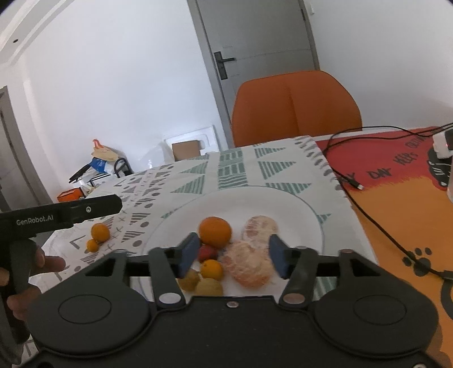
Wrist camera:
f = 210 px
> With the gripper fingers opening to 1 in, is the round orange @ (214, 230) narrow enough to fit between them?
no
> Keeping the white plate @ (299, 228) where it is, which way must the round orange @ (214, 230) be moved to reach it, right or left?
right
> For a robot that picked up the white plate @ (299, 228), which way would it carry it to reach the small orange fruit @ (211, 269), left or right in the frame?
left
